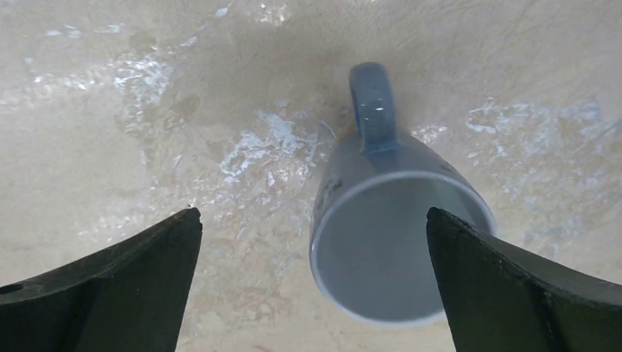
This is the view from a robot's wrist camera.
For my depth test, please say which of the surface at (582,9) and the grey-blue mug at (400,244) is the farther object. surface at (582,9)
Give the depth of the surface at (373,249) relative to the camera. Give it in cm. 14.9
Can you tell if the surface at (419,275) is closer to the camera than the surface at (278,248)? yes
